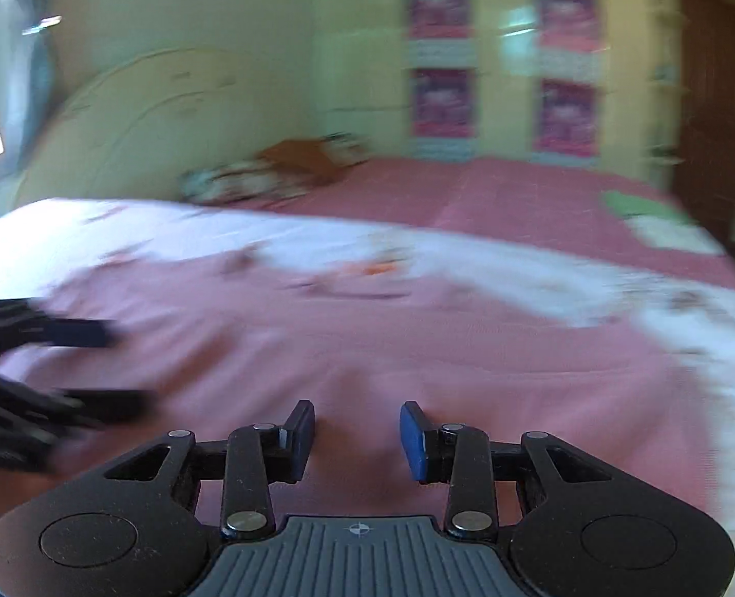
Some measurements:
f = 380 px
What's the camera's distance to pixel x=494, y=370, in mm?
The depth is 198 mm.

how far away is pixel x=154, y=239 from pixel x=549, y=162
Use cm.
They're about 220.1 cm apart.

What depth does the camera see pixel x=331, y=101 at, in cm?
It's roughly 223.3 cm from the lens.

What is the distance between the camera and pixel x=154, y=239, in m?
About 0.396 m from the camera.

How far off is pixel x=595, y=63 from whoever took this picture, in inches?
Roughly 62.0 in from the viewpoint.

